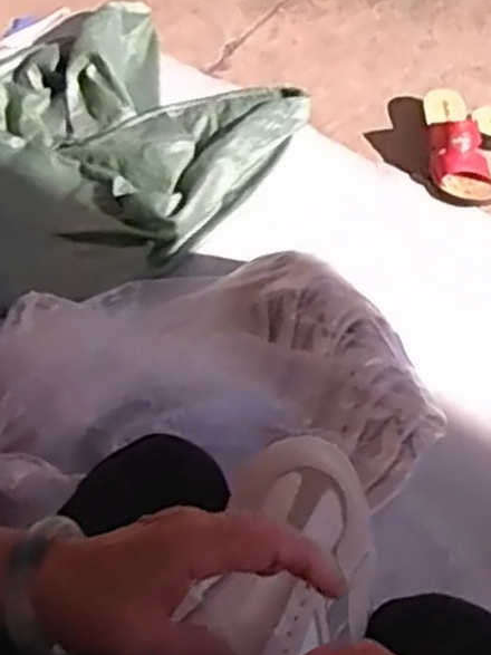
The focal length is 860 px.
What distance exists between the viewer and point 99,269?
1250 mm

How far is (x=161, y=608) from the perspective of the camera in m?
0.37

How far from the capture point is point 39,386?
0.90 metres

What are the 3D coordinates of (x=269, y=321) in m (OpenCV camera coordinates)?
(0.028, -0.006, 1.002)

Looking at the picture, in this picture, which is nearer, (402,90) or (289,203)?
(289,203)

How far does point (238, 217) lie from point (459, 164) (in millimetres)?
330

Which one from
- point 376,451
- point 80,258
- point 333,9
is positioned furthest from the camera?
point 333,9

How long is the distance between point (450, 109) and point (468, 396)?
473 mm

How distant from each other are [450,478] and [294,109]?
0.65 m

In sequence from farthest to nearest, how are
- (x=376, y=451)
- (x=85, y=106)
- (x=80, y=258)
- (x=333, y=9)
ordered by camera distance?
1. (x=333, y=9)
2. (x=85, y=106)
3. (x=80, y=258)
4. (x=376, y=451)

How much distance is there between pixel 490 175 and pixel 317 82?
347 millimetres

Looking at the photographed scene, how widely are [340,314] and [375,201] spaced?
1.158 feet

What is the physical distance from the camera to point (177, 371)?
0.94m

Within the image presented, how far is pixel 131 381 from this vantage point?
0.92m

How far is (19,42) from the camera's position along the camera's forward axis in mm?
1515

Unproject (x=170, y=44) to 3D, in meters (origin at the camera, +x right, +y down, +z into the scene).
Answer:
(-0.129, -0.490, 1.514)

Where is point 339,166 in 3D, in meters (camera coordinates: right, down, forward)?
(0.144, -0.244, 1.313)

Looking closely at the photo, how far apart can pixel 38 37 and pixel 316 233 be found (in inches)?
24.95

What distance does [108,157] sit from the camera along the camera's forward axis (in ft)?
4.26

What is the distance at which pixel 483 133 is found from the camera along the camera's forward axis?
131.3 cm

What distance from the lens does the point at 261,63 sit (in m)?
1.47

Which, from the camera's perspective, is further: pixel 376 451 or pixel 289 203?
pixel 289 203
